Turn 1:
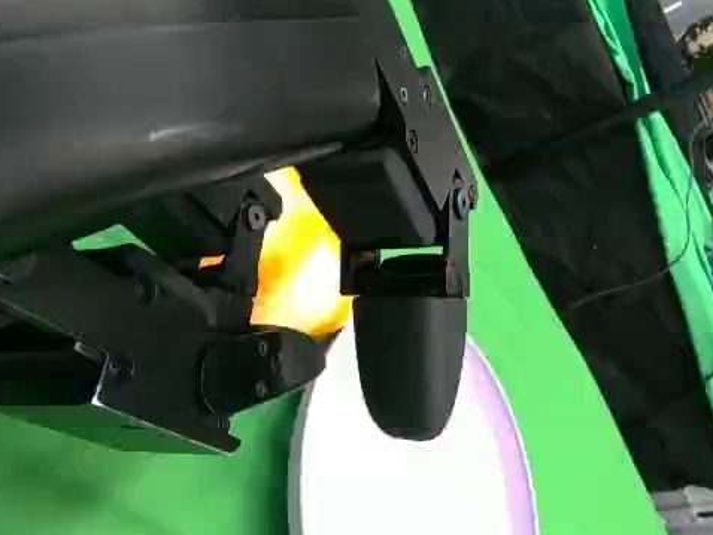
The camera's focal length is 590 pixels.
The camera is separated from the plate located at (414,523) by 27.8 centimeters.
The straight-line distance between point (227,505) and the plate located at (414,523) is 10.6 centimeters.
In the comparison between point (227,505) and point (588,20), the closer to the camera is point (227,505).
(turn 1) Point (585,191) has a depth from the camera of 81.8 centimeters.
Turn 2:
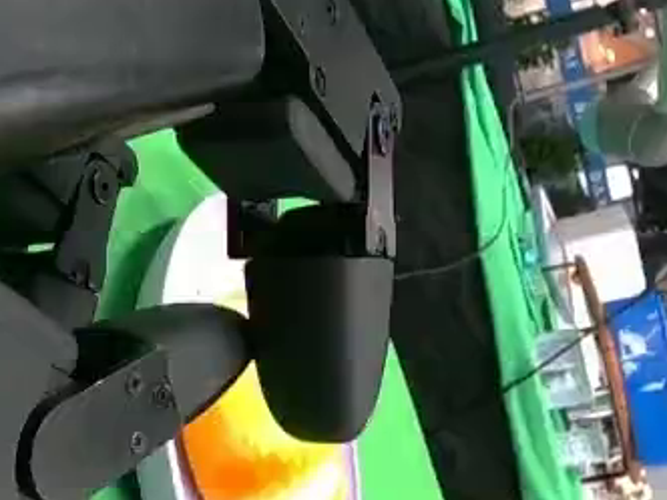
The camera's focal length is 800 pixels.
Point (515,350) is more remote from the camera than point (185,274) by 67.7 centimeters.
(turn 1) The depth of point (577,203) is 82.8 centimeters.
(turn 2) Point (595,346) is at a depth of 108.9 centimeters.
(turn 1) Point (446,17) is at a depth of 83.7 centimeters.
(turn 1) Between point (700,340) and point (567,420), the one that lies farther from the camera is point (700,340).
